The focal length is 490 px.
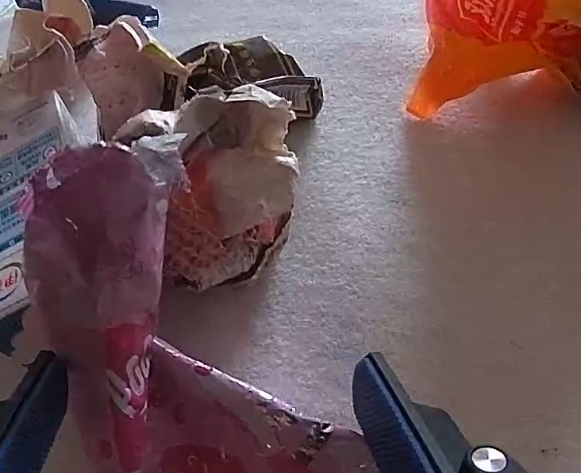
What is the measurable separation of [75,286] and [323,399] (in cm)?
7.8

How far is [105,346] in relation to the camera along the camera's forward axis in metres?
0.097

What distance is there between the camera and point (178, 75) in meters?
0.173

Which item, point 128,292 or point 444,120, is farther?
point 444,120

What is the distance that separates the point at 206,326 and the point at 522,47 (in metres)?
0.159

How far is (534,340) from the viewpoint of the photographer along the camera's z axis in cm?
13.8

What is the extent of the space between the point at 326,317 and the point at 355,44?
0.150 metres

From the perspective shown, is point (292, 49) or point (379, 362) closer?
point (379, 362)

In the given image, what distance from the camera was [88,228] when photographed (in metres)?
0.098

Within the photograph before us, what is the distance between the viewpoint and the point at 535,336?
0.138 meters

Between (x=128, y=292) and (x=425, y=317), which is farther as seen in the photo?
(x=425, y=317)

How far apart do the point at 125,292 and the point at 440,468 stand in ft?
0.235

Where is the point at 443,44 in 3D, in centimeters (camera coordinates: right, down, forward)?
(6.2, -7.4, 17.6)

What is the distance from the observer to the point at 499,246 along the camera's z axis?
0.520 ft

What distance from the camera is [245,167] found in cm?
13.4

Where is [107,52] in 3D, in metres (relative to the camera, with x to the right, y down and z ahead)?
(-0.071, -0.074, 0.176)

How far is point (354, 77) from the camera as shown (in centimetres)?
22.1
